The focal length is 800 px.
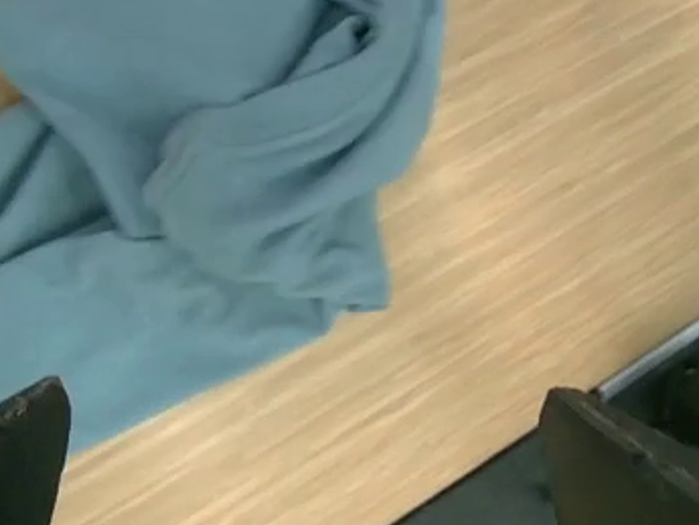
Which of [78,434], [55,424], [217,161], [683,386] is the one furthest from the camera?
[683,386]

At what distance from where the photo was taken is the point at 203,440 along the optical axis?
41.3 cm

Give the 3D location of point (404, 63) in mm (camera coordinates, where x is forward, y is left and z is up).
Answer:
(385, -26, 94)

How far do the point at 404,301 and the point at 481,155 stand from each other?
0.093 m

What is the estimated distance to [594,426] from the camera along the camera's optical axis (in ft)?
0.406

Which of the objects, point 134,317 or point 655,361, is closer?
point 134,317

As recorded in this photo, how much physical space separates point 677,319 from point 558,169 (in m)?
0.139

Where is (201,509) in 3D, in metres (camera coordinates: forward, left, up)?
(0.417, 0.079, -0.132)

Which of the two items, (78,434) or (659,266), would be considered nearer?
(78,434)

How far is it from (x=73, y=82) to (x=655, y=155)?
0.346m

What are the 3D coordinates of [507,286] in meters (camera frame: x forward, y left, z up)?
(0.472, -0.093, -0.015)

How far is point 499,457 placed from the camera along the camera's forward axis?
0.484 metres

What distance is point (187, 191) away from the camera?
34.5cm

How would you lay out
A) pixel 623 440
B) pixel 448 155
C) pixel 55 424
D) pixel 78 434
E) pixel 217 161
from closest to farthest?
1. pixel 623 440
2. pixel 55 424
3. pixel 217 161
4. pixel 78 434
5. pixel 448 155

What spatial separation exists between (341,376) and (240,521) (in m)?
0.097

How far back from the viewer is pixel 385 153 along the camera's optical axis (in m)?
0.384

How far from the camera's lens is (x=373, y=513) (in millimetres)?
456

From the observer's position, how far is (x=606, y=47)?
18.79 inches

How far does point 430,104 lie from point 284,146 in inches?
3.26

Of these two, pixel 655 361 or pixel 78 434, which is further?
pixel 655 361

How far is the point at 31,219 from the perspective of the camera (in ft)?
1.142

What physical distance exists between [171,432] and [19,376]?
0.281 feet

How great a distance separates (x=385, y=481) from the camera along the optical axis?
0.457m
